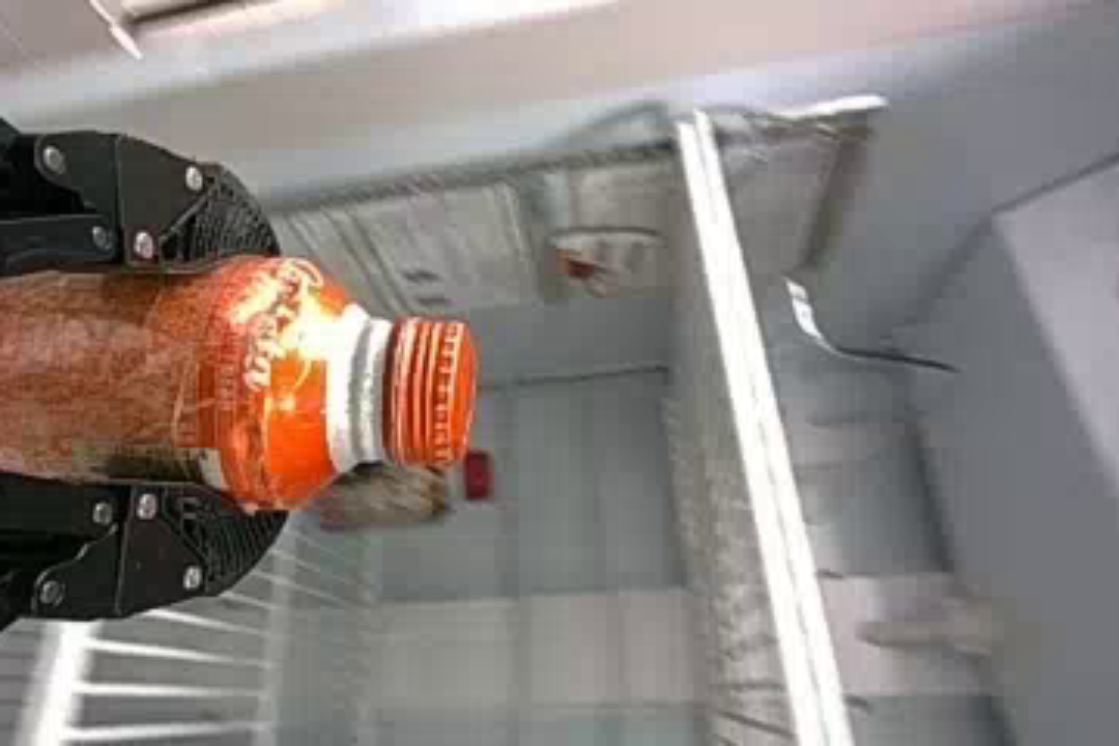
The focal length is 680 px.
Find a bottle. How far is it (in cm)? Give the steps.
Position in the image: (219, 380)
Edge pixels: (202, 275), (202, 483)
Size in pixels = 483 - 275 = 208 px
Actual size ≈ 4.5 cm
Depth = focal length × actual size / size in pixels = 680 × 4.5 / 208 = 14.7 cm
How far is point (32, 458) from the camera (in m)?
0.154
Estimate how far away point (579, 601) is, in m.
0.555
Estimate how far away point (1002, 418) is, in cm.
43.5
